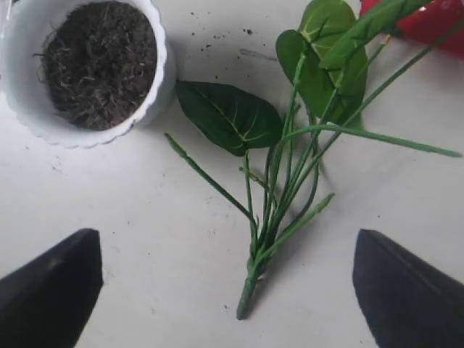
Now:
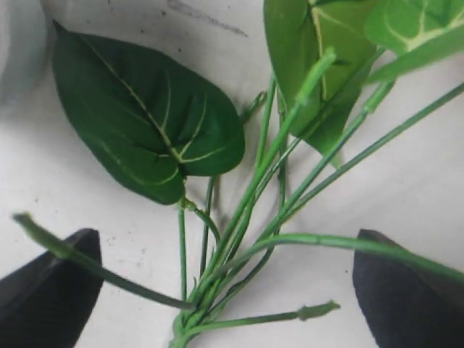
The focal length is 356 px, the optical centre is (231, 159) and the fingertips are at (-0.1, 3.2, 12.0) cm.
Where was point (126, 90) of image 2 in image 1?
[213, 106]
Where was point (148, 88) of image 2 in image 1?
[225, 104]
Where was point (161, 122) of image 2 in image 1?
[232, 120]
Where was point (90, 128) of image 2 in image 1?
[196, 118]
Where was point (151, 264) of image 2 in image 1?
[234, 216]
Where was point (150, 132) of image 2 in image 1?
[226, 124]
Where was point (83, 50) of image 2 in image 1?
[190, 88]
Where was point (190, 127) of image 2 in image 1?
[249, 123]
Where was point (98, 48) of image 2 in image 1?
[197, 87]
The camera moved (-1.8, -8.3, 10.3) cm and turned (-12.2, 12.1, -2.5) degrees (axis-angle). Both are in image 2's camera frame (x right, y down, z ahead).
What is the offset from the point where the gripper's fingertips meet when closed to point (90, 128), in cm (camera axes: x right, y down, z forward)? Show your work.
Match in image 1: (196, 118)
Lens distortion: small
Corrected for the turn = (196, 118) rotated by (12.2, -12.1, 2.5) degrees = (117, 31)
Shift in y = 31 - 128 = -97 px
Pixels from centre = 31 - 159 = -128 px
Depth = (focal length * move down - pixels from centre * move ahead) / shift = (356 * (-8.3) - (-128) * 10.3) / (-97) = (-2954.8 - (-1318.4)) / (-97) = -1636.4 / (-97) = 16.9 cm
Right of the camera = (x - centre x) * depth / focal length = (90 - 231) * 16.9 / 356 = -6.7 cm
Down from the camera = (y - centre y) * depth / focal length = (128 - 159) * 16.9 / 356 = -1.5 cm
Offset = (right, down, depth) - fingertips = (-6.7, -1.5, 16.9) - (-0.1, 3.2, 12.0) = (-6.6, -4.7, 4.9) cm
Is that point where the fingertips would close? no
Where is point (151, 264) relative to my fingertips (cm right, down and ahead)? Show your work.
Match in image 1: (234, 216)
Lens distortion: small
Corrected for the turn = (234, 216) rotated by (12.2, -12.1, 2.5) degrees = (157, 138)
Shift in y = 138 - 264 = -126 px
Pixels from centre = 138 - 159 = -21 px
Depth = (focal length * move down - pixels from centre * move ahead) / shift = (356 * (-8.3) - (-21) * 10.3) / (-126) = (-2954.8 - (-216.3)) / (-126) = -2738.5 / (-126) = 21.7 cm
Right of the camera = (x - centre x) * depth / focal length = (151 - 231) * 21.7 / 356 = -4.9 cm
Down from the camera = (y - centre y) * depth / focal length = (264 - 159) * 21.7 / 356 = 6.4 cm
Offset = (right, down, depth) - fingertips = (-4.9, 6.4, 21.7) - (-0.1, 3.2, 12.0) = (-4.8, 3.2, 9.7) cm
Is that point where the fingertips would close? no
